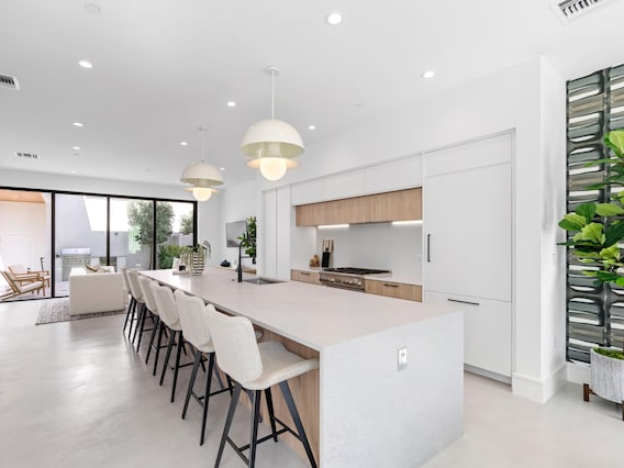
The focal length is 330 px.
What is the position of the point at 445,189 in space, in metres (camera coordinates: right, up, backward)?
(1.37, 0.46, -3.44)

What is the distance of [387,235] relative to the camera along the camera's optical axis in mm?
4663

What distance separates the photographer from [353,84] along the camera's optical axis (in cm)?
322

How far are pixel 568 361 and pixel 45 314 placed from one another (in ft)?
24.4

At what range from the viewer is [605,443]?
2183 millimetres

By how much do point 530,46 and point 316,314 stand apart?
2630 mm

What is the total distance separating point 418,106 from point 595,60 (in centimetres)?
147

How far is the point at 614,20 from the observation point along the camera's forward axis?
230cm

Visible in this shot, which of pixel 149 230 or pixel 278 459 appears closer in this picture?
pixel 278 459

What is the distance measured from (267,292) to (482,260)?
203cm

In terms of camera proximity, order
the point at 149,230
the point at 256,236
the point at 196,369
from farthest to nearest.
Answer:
1. the point at 149,230
2. the point at 256,236
3. the point at 196,369

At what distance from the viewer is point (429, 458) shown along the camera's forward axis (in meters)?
1.96

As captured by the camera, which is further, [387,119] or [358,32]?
[387,119]

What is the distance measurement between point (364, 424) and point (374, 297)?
3.53ft

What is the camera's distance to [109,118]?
404cm

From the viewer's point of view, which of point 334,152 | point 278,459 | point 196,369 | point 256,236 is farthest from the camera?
point 256,236

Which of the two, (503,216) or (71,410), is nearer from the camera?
(71,410)

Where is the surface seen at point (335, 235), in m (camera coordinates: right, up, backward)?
(0.39, -0.03, -5.54)

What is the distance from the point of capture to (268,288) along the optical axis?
3.01m

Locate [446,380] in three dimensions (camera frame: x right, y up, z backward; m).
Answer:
(0.83, -0.90, -2.06)

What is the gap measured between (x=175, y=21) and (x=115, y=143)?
11.6ft

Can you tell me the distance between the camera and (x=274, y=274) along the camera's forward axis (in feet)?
19.9

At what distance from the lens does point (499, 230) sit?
3049mm
